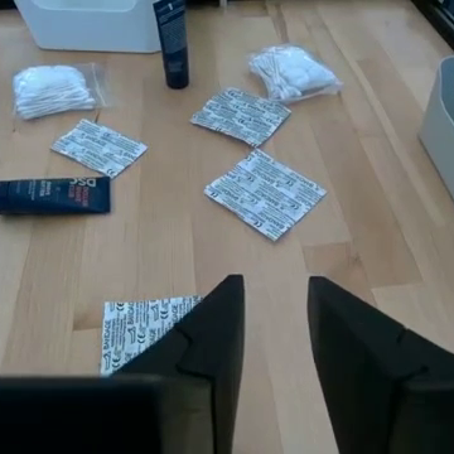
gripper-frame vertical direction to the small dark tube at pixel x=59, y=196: down
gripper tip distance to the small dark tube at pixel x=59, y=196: 0.314 m
